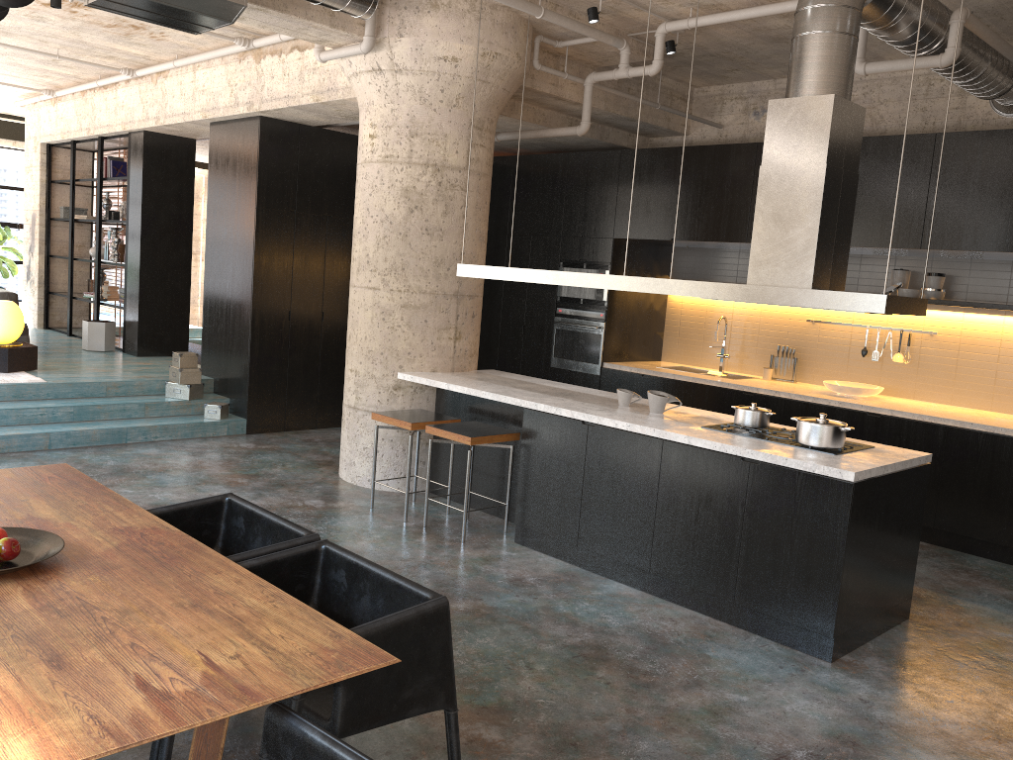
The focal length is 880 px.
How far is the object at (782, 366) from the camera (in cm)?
828.4
